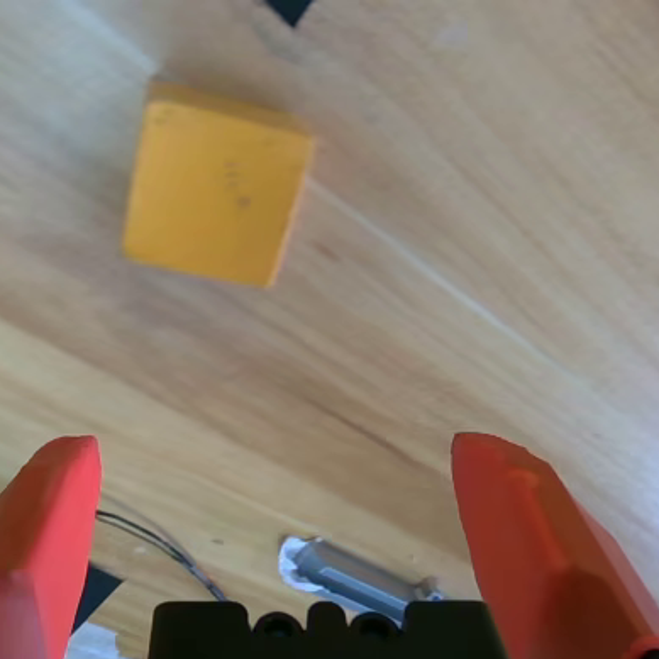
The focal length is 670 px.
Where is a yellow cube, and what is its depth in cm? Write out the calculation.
Location: (222, 161)
Edge pixels: (135, 168), (295, 208)
Span in the image = √((295 − 135)² + (208 − 168)²) = 165 px
Actual span ≈ 4.0 cm
Depth = focal length × actual span ÷ span in the image = 670 × 4.0 ÷ 165 = 16.2 cm
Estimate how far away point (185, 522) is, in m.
0.269
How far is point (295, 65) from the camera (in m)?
0.182
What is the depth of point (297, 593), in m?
0.298
